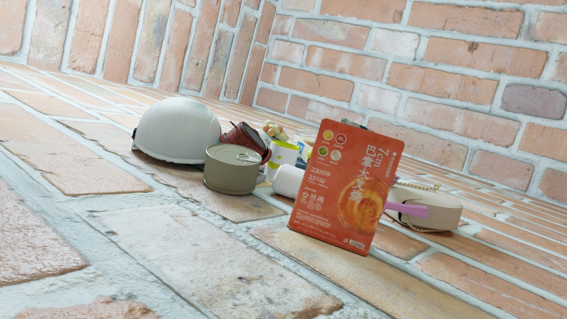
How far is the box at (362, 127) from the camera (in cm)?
104.4
